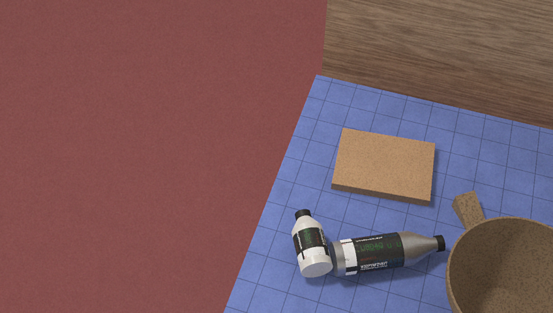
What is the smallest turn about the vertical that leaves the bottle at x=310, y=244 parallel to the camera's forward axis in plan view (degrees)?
11
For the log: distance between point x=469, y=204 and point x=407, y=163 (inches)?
5.7
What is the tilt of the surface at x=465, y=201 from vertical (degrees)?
65
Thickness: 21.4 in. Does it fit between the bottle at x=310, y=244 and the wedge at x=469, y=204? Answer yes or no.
No.
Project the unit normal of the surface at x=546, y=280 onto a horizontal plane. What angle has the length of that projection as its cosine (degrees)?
35
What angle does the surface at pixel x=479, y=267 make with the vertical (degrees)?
39
